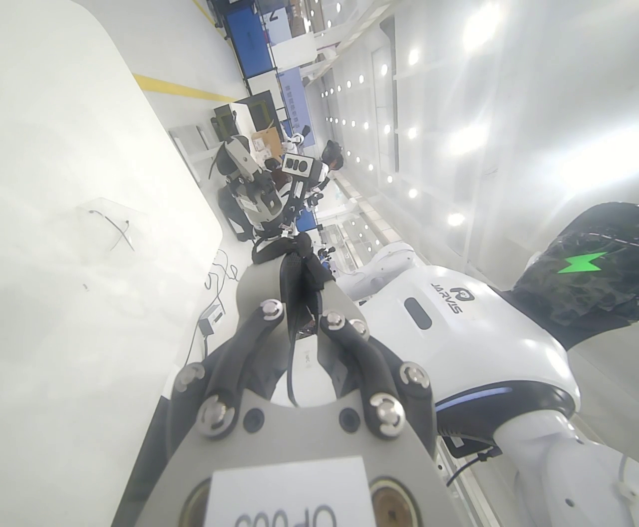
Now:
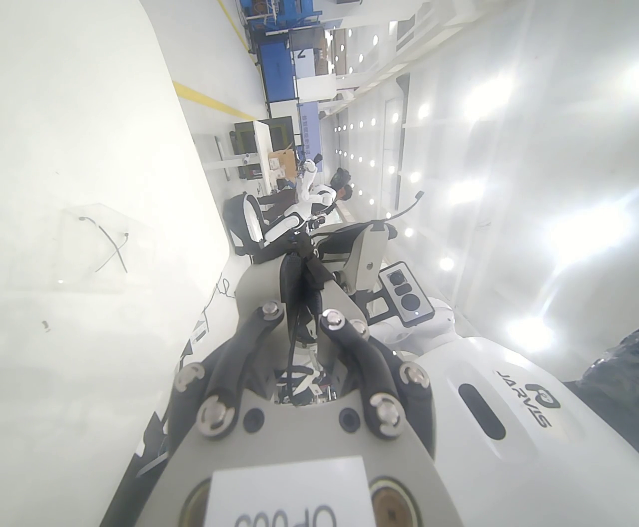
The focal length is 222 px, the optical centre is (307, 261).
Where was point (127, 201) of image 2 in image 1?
[122, 195]
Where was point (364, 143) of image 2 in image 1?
[355, 104]
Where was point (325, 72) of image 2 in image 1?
[302, 31]
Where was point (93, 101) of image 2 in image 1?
[77, 117]
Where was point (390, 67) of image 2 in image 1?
[371, 11]
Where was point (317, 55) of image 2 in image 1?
[290, 14]
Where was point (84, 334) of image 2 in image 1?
[112, 294]
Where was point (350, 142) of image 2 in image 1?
[340, 106]
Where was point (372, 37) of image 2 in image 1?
out of view
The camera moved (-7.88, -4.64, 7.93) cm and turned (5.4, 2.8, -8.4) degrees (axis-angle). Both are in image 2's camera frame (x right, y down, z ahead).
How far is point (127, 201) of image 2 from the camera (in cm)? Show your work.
In image 1: (122, 195)
Lens distortion: small
With the camera's turn undone = (122, 195) rotated by (-5.4, -2.8, 8.4) degrees = (119, 188)
Parallax in y = 188 - 201 = -13 px
Pixels from centre = 188 - 261 = -73 px
Depth = (focal length * move down - pixels from centre * move ahead) / parallax = (222 * (-4.64) - (-73) * 7.93) / (-13) = (-1030.08 - (-578.89)) / (-13) = -451.19 / (-13) = 34.7 cm
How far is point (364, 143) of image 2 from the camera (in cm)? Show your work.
In image 1: (355, 104)
Lens distortion: small
With the camera's turn undone = (355, 104) rotated by (-5.4, -2.8, 8.4) degrees = (361, 142)
Parallax in x = 361 - 364 = -3 px, too small to triangulate
Estimated depth ≈ 639.3 cm
